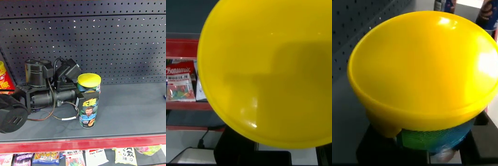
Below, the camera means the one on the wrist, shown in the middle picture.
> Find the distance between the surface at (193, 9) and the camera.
31.8 cm.
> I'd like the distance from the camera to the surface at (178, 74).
71.4 cm.
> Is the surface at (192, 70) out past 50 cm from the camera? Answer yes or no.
Yes.
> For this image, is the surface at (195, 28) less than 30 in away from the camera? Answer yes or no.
Yes.
